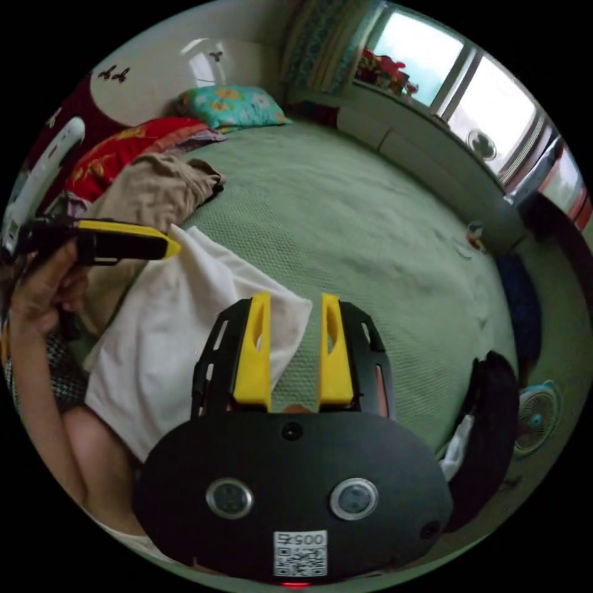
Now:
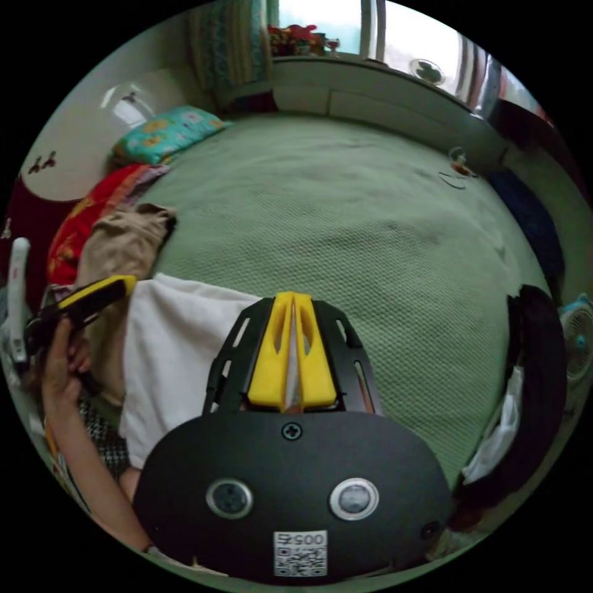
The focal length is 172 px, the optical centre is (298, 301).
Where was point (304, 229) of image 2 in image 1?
[329, 243]
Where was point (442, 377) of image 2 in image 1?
[404, 400]
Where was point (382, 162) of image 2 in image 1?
[409, 212]
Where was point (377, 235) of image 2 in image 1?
[384, 271]
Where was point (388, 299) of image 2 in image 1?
[378, 323]
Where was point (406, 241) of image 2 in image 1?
[406, 284]
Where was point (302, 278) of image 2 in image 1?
[317, 282]
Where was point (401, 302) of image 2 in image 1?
[387, 330]
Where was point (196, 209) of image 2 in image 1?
[242, 186]
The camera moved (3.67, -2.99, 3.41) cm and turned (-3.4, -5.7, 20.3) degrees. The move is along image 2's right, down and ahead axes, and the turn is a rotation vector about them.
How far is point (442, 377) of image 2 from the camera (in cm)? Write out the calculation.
Same point in image 1: (404, 400)
Lens distortion: too large to triangulate
Depth ≈ 17.8 cm
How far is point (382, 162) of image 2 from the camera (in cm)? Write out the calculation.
Same point in image 1: (409, 212)
Lens distortion: too large to triangulate
Depth ≈ 42.7 cm
